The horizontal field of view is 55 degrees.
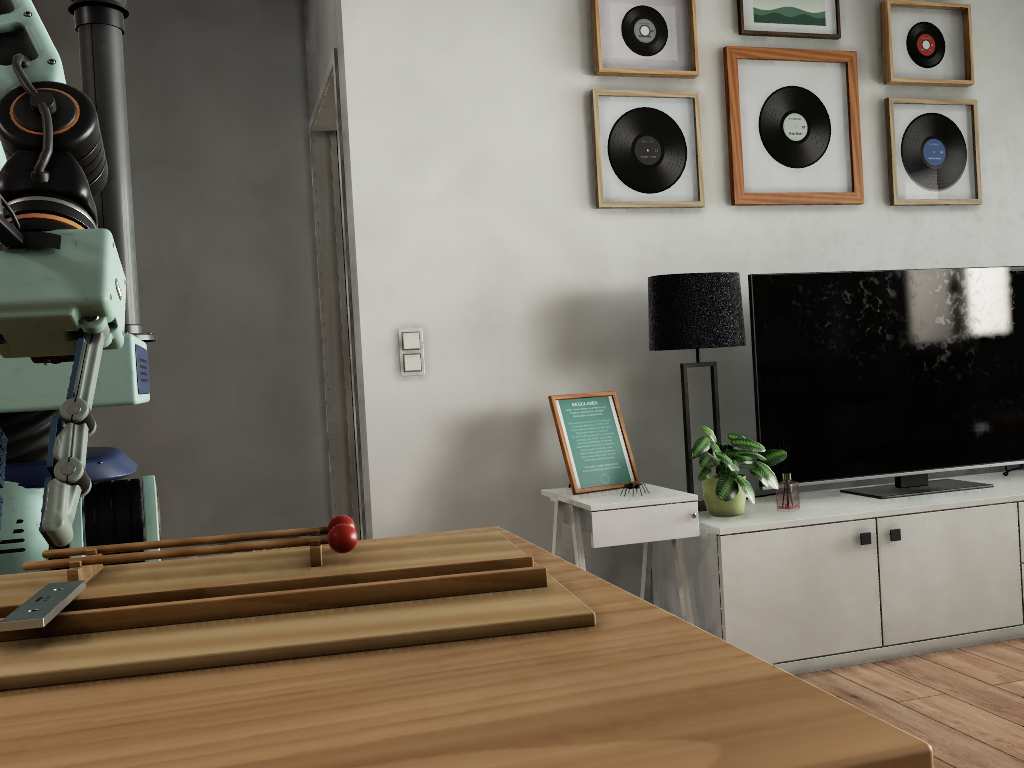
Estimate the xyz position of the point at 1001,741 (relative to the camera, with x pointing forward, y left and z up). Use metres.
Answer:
(2.376, -1.183, -0.864)

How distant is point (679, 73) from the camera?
343.9 cm

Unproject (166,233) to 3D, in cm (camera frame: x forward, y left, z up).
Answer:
(413.7, 145.4, 63.3)

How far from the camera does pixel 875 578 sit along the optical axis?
3035 mm

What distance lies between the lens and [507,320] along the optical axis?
330.5 centimetres

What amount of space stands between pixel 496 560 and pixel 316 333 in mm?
3785

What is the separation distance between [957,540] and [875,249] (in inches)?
45.98

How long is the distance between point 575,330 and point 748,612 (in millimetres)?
1089

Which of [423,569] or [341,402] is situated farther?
[341,402]

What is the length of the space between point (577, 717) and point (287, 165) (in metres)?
4.152

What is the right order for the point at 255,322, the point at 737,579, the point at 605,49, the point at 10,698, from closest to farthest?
the point at 10,698
the point at 737,579
the point at 605,49
the point at 255,322

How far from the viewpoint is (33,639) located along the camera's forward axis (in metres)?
0.546

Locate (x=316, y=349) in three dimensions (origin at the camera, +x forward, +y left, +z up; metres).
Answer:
(4.310, 0.857, 0.151)

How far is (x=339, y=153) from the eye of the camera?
130.73 inches

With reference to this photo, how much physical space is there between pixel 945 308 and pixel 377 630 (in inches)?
131.86

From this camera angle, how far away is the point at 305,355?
429.7 centimetres

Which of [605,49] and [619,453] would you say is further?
[605,49]

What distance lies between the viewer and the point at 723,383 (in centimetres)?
353.2

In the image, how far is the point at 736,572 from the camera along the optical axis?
2900 millimetres

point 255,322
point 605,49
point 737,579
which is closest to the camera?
point 737,579

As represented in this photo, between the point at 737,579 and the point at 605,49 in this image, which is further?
the point at 605,49

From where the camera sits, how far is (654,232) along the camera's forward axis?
345.8 centimetres

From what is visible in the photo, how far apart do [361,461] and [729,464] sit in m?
1.217
